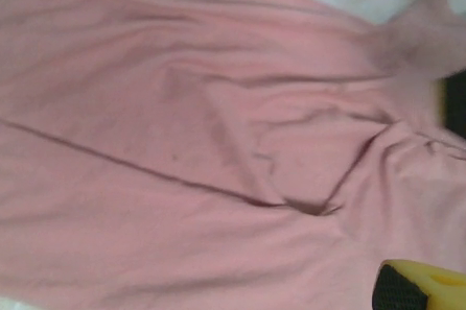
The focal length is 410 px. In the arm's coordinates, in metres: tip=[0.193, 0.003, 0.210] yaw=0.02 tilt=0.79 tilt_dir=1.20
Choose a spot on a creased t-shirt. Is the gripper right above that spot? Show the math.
Creased t-shirt: pixel (164, 144)
Going straight down, the gripper lands at: (68, 251)
Gap right in the image ≈ 0.067 m
Gap up in the image ≈ 0.079 m
Image right, in the arm's axes = (cos(yaw), sin(yaw)) = (cos(0.02), sin(0.02)) = (1.000, 0.020)
Image up, in the arm's axes = (-sin(yaw), cos(yaw)) = (-0.020, 1.000)
Move = gap right × image right + gap up × image up = 0.067 × (1.000, 0.020) + 0.079 × (-0.020, 1.000) = (0.065, 0.080) m
New position = tip + move = (0.193, 0.003) + (0.065, 0.080) = (0.258, 0.083) m
Length of the move = √(0.065² + 0.080²) = 0.103 m
Lined up (within 0.02 m)? 0.103 ≥ 0.02, so no
